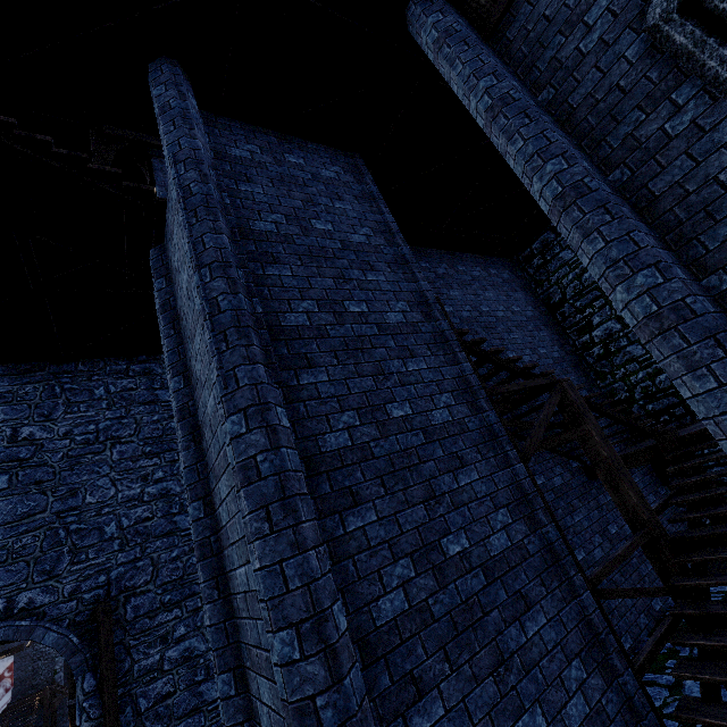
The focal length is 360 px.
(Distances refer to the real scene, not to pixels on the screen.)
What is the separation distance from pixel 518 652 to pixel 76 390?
1068cm

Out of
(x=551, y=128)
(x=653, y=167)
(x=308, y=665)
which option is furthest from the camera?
(x=551, y=128)

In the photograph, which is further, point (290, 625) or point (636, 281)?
point (636, 281)

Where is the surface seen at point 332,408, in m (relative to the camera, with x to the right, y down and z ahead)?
(-0.33, 0.47, 3.84)

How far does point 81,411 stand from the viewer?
9023mm

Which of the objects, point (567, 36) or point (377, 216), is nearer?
point (567, 36)

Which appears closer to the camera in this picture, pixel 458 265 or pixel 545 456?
pixel 545 456

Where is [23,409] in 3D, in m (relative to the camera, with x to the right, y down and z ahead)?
(-7.97, 1.08, 8.52)

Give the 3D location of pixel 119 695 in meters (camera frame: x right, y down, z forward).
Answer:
(-4.67, 6.37, 6.96)

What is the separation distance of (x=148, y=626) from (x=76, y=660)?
1186 mm

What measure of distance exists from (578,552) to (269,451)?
7.30 m

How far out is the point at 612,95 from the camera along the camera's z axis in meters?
3.96

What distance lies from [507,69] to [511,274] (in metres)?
8.13

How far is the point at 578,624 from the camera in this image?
389 cm

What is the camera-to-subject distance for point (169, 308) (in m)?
4.68

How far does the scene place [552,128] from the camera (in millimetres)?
4012

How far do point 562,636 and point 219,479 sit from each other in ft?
12.5

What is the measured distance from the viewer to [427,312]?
18.0 feet

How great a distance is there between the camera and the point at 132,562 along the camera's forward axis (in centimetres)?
802

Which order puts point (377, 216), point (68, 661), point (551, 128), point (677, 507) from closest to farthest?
point (551, 128) → point (377, 216) → point (68, 661) → point (677, 507)

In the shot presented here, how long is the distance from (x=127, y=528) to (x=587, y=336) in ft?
43.8

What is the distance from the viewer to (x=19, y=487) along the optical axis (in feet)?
25.6

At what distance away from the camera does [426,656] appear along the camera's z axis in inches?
119
